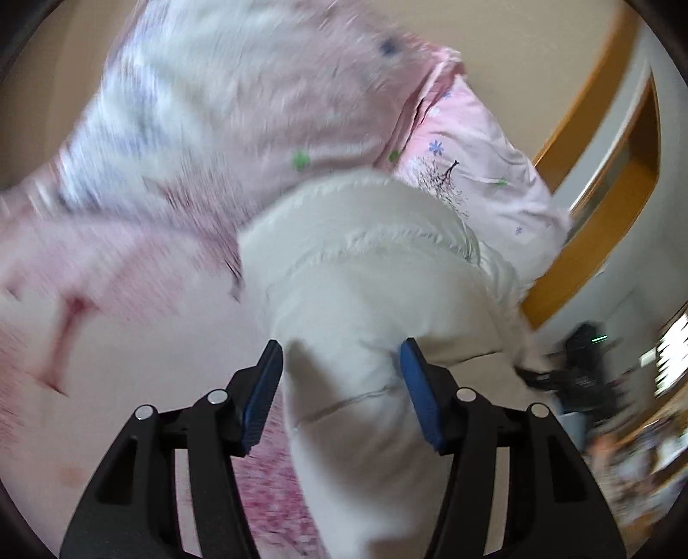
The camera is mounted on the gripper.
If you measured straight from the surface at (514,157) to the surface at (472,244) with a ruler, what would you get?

Roughly 0.277 m

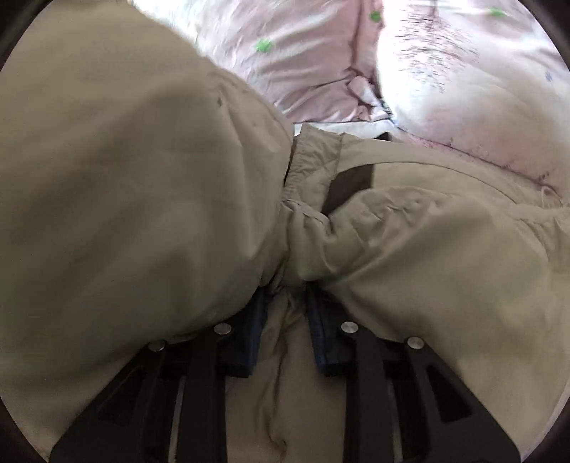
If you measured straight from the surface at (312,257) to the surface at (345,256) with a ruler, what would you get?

Roughly 0.014 m

